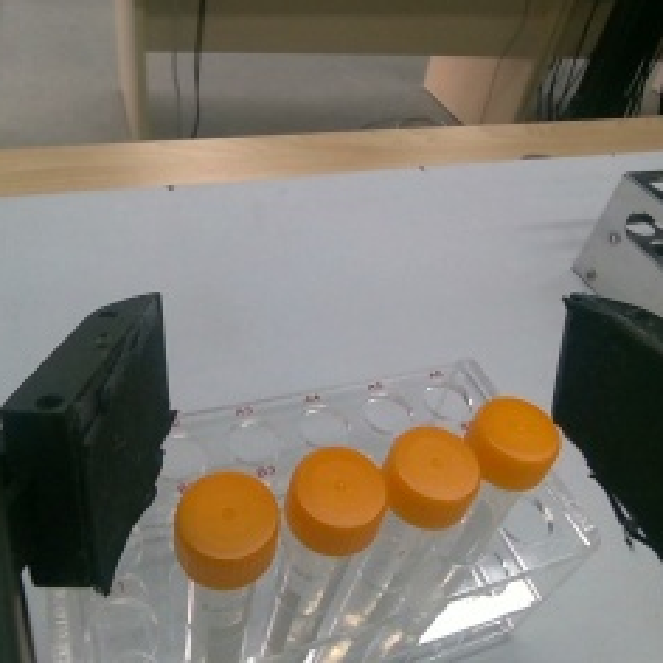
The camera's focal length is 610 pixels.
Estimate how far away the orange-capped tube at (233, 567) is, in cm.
12.0
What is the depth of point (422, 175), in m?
0.474
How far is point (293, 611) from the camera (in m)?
0.155
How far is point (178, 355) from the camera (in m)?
0.308
